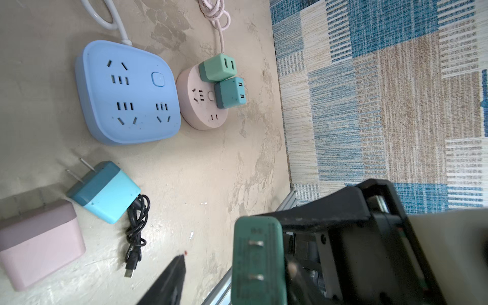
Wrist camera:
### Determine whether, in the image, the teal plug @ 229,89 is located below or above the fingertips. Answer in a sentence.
In the image, the teal plug @ 229,89 is above the fingertips.

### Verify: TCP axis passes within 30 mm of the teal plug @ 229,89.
no

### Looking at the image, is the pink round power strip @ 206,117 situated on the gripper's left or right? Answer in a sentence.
The side of the gripper that the pink round power strip is on is the left.

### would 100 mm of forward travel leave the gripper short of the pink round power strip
yes

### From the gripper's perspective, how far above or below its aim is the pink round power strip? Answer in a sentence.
According to the wrist camera, the pink round power strip sits relative to the claw's center line at 6 mm up.

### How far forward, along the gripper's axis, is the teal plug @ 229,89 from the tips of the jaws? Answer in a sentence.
Looking down the gripper's axis, the fingertips are behind the teal plug @ 229,89 by 227 mm.

